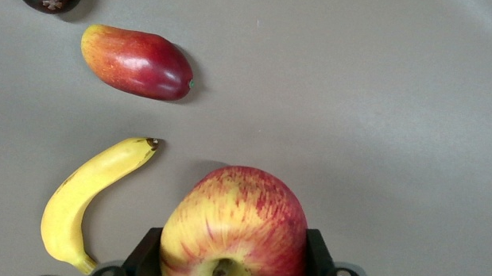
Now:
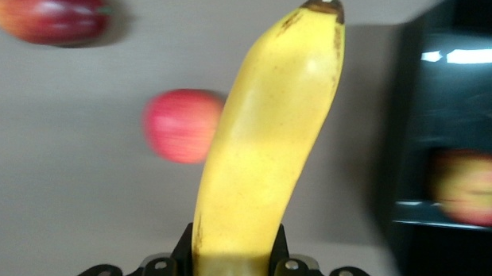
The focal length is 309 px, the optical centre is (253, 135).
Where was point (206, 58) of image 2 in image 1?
[256, 141]
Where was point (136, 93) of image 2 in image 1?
[181, 151]
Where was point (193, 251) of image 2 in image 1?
on the gripper
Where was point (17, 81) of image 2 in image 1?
[69, 102]
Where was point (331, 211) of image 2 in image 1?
out of view
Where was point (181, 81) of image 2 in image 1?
[227, 153]
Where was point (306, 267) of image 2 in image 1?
on the gripper
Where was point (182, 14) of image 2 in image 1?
[249, 98]
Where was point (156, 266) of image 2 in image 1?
on the gripper
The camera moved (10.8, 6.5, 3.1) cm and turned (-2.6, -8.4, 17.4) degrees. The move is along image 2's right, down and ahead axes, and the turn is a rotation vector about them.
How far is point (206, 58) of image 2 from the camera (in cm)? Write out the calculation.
Match in image 1: (256, 141)
Lens distortion: small
Without the rotation = (256, 141) rotated by (2.6, 8.4, -17.4) degrees = (301, 119)
Shift in x = 301 − 206 = 95 px
Pixels from centre = 301 − 253 = 48 px
Depth = (focal length × move right − pixels from centre × move ahead) ÷ shift = (309 × 10.8 − 48 × 3.1) ÷ 95 = (3337.2 − 148.8) ÷ 95 = 3188.4 ÷ 95 = 33.6 cm
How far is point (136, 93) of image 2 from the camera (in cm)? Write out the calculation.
Match in image 1: (181, 151)
Lens distortion: small
Without the rotation = (181, 151) rotated by (2.6, 8.4, -17.4) degrees = (233, 151)
Shift in x = 233 − 136 = 97 px
Pixels from centre = 233 − 253 = -20 px
Depth = (focal length × move right − pixels from centre × move ahead) ÷ shift = (309 × 10.8 − (-20) × 3.1) ÷ 97 = (3337.2 − (-62)) ÷ 97 = 3399.2 ÷ 97 = 35.0 cm
